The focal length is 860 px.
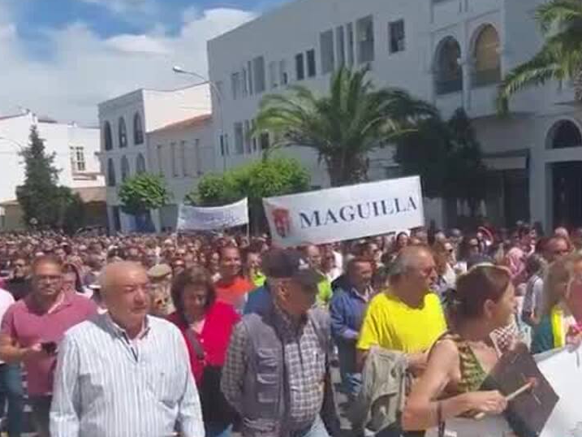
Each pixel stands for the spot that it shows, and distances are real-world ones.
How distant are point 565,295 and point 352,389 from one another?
279 centimetres

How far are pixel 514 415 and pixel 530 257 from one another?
289 inches

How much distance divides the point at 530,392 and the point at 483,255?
9110 mm

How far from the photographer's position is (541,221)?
2552 cm

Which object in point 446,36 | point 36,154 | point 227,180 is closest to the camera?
point 446,36

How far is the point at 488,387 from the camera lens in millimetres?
3139

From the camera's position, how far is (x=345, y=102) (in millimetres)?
26973

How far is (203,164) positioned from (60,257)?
48752 mm

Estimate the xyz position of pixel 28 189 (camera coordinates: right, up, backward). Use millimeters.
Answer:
(-18756, 1941, -68363)

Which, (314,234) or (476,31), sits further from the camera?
(476,31)

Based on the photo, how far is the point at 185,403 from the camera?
382 cm

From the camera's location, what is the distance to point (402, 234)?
500 inches

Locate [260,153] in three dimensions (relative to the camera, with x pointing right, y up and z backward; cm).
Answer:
(-139, 323, -4496)

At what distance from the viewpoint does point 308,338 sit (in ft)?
14.0

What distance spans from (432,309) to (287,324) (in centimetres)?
115

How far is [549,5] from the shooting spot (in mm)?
16336

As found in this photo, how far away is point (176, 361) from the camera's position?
12.3 feet

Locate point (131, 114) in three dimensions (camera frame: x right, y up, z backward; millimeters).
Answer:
(-10861, 7273, -64927)

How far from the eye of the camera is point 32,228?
6601 cm

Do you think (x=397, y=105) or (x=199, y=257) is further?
(x=397, y=105)

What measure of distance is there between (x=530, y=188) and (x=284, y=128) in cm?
801

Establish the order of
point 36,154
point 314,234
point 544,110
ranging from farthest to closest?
1. point 36,154
2. point 544,110
3. point 314,234

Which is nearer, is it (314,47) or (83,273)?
(83,273)
